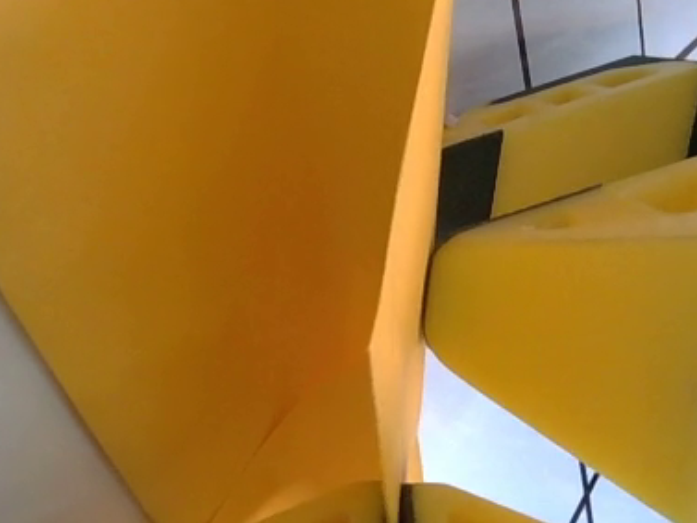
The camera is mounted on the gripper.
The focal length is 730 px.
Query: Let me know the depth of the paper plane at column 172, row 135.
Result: 0.090 m
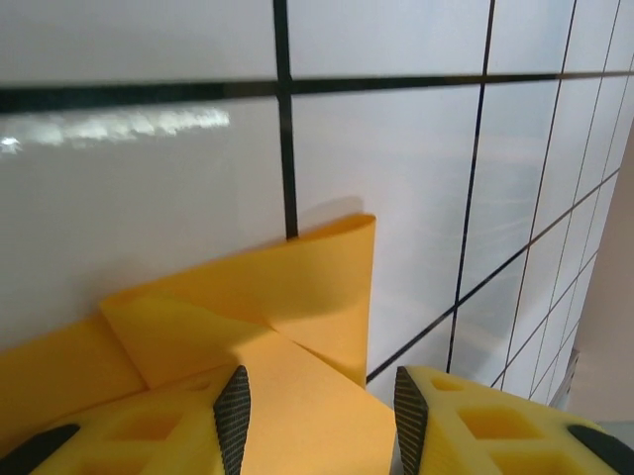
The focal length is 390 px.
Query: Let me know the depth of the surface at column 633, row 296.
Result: 0.537 m
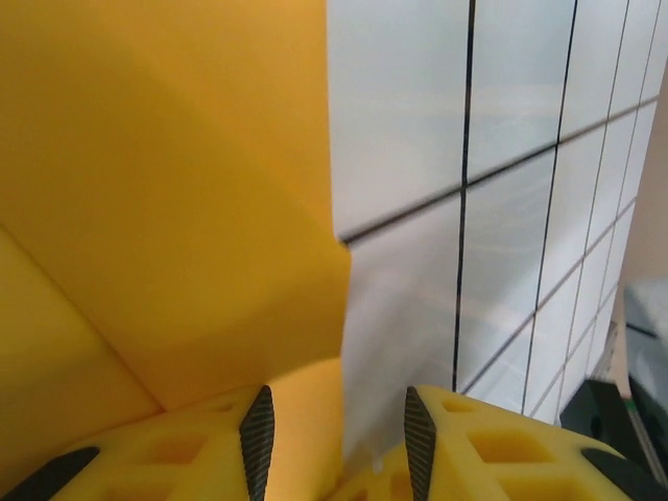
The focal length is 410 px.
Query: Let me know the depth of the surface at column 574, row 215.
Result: 0.266 m
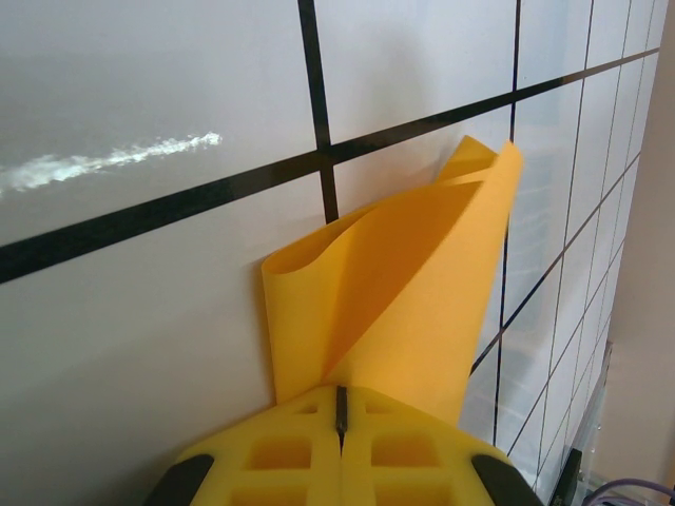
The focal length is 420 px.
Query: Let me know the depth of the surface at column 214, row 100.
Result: 0.060 m
